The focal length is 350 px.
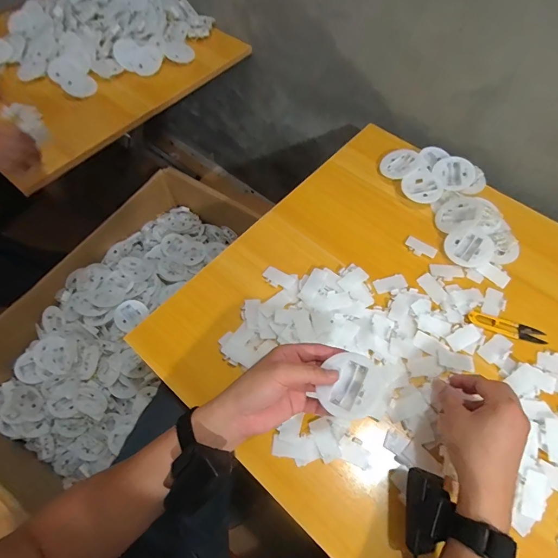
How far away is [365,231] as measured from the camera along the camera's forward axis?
56.2 centimetres

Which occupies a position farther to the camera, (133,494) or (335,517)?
(335,517)

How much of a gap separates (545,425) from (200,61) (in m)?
0.939

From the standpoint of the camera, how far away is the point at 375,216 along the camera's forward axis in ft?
1.892

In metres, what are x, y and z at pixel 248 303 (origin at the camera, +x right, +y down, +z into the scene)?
(-0.043, 0.036, 0.498)

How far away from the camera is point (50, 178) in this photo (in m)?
0.616

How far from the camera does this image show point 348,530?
1.236 ft

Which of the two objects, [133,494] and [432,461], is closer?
[133,494]

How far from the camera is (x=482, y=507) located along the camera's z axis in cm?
30.6

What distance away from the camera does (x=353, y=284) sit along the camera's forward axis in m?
0.508

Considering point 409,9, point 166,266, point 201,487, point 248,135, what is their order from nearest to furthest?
point 201,487, point 409,9, point 166,266, point 248,135

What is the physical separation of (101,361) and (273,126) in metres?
0.742

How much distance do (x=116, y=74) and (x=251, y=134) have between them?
1.395 ft

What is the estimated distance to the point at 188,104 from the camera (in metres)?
1.257

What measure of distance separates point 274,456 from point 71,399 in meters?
0.540

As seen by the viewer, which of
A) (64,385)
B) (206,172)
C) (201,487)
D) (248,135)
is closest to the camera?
(201,487)

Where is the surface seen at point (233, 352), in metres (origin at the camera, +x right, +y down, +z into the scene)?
(-0.060, 0.097, 0.459)

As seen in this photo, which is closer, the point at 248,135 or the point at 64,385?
the point at 64,385

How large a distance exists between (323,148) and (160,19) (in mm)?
482

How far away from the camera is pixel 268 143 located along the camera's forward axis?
1.044m

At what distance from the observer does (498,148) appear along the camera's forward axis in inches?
23.53

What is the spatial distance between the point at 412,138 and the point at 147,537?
2.574 ft

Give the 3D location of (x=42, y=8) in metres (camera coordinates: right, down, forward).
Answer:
(-0.559, -0.637, 0.815)
